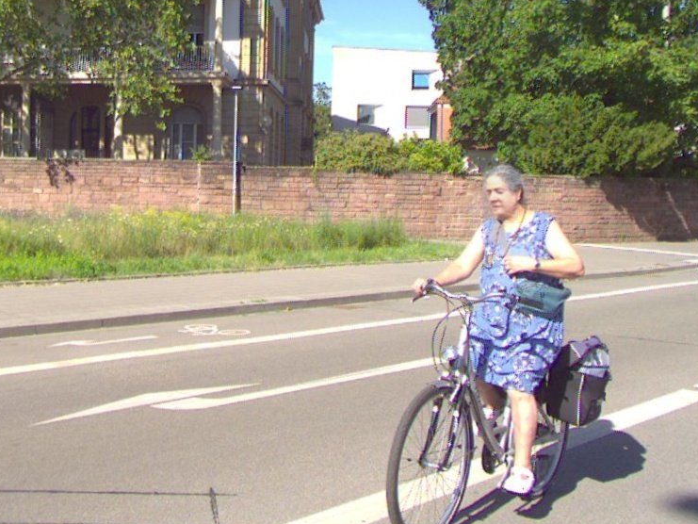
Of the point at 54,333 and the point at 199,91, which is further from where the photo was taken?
the point at 199,91

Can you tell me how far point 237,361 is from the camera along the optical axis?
8939mm

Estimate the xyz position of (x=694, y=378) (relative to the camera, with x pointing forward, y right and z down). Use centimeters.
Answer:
(923, 290, 95)

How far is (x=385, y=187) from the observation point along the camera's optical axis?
3209cm

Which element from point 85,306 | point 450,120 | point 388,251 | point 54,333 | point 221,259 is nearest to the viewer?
point 54,333

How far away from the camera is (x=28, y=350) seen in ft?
29.5

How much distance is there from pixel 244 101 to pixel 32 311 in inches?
1302

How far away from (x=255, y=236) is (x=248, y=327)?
9247mm

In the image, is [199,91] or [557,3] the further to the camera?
[199,91]

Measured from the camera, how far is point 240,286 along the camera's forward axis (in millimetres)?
14793

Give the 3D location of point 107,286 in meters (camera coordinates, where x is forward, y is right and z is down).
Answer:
(13.69, -3.57, 0.36)

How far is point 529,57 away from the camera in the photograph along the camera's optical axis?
1468 inches

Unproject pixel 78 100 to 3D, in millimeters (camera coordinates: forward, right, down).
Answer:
(43055, -12761, -7444)

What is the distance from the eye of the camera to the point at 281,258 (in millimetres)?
18579

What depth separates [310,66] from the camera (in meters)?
63.7

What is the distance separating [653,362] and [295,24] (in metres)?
46.5

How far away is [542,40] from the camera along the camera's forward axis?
124 feet

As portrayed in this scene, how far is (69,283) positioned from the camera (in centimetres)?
1366

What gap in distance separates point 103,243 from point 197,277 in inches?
101

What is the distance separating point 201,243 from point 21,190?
14069 millimetres

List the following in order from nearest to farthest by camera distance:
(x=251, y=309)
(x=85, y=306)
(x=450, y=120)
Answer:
(x=85, y=306), (x=251, y=309), (x=450, y=120)

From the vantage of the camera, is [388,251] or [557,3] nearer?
[388,251]

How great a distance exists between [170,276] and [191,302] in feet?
9.41
